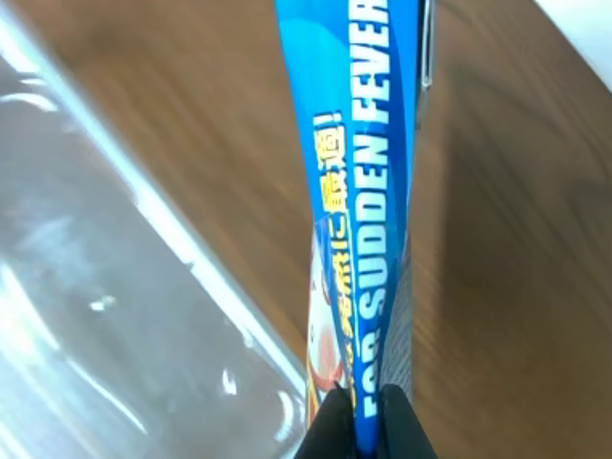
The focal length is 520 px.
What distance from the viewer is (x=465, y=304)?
0.38m

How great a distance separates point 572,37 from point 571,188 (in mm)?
118

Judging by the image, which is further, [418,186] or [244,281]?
[418,186]

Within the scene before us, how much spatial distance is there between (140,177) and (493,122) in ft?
0.88

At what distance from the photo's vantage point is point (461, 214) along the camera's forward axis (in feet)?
1.28

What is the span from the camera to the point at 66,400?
33.5 cm

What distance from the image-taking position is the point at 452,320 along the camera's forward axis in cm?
37.7

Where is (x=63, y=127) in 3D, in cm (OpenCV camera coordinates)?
(-15.5, -6.6, 35.7)

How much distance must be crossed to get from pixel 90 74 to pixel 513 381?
0.37 m

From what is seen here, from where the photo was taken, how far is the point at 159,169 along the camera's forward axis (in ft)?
1.19

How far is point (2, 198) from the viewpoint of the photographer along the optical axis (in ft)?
1.13

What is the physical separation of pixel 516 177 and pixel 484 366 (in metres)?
0.15

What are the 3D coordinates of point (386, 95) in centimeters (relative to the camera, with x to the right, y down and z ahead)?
(1.2, -2.0, 7.9)

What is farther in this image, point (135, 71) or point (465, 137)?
point (465, 137)

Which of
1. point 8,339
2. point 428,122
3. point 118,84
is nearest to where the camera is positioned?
point 8,339

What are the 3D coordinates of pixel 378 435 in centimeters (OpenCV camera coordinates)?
(1.1, 3.1, 7.6)

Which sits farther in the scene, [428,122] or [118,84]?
[428,122]

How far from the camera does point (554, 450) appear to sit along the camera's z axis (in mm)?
375

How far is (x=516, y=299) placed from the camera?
1.269 feet

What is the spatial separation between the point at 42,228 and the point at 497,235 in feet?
1.04

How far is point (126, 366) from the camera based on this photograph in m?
0.34

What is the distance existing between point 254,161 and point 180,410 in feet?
0.56

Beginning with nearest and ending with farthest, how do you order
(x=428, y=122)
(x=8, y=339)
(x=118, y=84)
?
(x=8, y=339) < (x=118, y=84) < (x=428, y=122)
